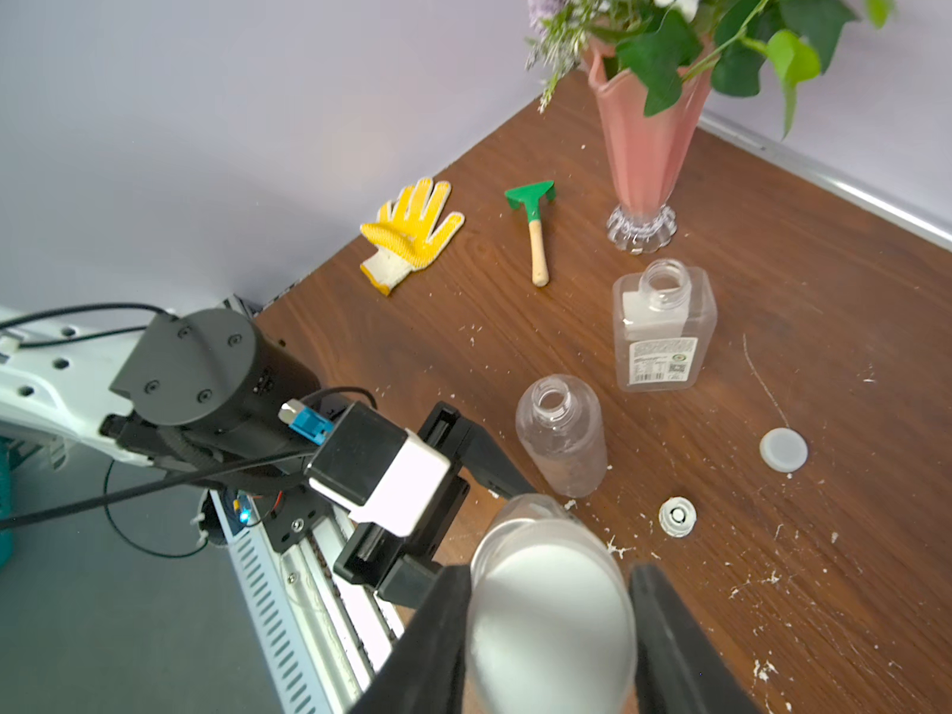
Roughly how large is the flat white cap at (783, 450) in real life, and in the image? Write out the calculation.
True span ≈ 4.4 cm
Edge pixels: (768, 465), (799, 435)
Apparent span = √((799 - 768)² + (465 - 435)²) = 43 px
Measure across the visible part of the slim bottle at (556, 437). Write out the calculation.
True span ≈ 6.6 cm
Edge pixels: (521, 443), (603, 430)
Apparent span = √((603 - 521)² + (443 - 430)²) = 83 px
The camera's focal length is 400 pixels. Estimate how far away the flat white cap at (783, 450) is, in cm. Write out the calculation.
Distance = focal length · true span / apparent span = 400 · 4.4 / 43 = 40.9 cm
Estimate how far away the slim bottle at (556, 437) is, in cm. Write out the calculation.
Distance = focal length · true span / apparent span = 400 · 6.6 / 83 = 31.8 cm
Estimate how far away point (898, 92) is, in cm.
43.3
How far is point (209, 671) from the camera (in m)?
0.41
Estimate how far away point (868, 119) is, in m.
0.47
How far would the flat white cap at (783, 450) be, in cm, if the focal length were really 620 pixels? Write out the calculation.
Distance = focal length · true span / apparent span = 620 · 4.4 / 43 = 63.4 cm
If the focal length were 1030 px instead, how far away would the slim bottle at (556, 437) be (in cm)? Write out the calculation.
Distance = focal length · true span / apparent span = 1030 · 6.6 / 83 = 81.9 cm
